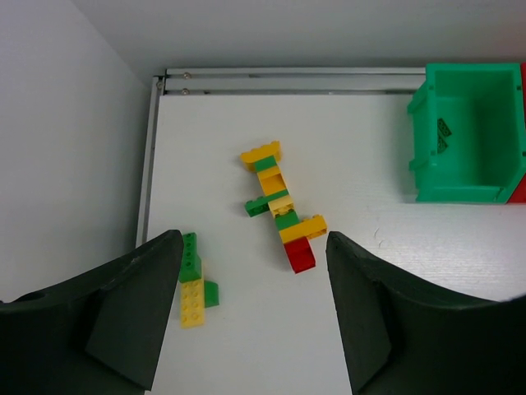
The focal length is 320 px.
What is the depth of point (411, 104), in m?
0.477
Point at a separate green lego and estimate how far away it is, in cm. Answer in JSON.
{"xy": [191, 267], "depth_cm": 43.6}
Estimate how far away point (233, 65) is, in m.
0.579
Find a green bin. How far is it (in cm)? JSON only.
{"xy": [466, 110], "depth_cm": 48.4}
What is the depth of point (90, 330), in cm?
7.4
